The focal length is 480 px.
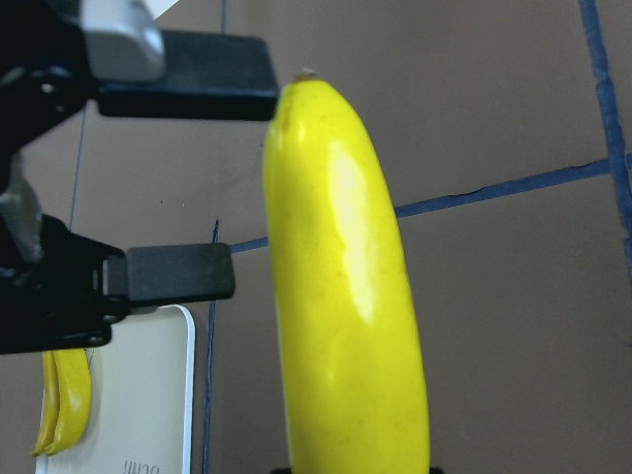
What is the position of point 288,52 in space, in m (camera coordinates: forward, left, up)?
(0.524, 0.030, 0.203)

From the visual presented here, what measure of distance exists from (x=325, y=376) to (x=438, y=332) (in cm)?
26.1

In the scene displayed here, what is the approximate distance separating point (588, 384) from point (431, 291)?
0.12m

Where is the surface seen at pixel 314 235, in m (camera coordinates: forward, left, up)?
(0.118, 0.000, 0.000)

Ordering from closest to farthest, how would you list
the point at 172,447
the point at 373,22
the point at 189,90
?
1. the point at 189,90
2. the point at 373,22
3. the point at 172,447

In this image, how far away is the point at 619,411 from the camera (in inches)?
10.84

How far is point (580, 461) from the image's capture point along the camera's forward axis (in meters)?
0.28

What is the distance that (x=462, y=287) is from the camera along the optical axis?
1.147ft

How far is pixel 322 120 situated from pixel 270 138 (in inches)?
0.65

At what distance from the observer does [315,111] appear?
130 mm

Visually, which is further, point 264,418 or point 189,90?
point 264,418

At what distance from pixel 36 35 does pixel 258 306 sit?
1.355 ft

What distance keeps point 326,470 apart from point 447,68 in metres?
0.35

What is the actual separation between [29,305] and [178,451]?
1.375 ft

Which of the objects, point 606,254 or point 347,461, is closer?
point 347,461

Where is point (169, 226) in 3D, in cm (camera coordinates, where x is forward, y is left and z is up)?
(61.8, 19.0, 1.3)

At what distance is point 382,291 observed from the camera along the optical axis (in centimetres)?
11.6

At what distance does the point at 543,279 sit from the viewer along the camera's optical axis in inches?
12.38

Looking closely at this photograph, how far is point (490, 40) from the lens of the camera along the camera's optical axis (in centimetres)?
37.0

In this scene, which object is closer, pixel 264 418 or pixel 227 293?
pixel 227 293

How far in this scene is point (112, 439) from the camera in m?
0.61

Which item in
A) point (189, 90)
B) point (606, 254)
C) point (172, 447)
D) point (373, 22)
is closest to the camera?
point (189, 90)

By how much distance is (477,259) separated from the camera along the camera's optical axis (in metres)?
0.35
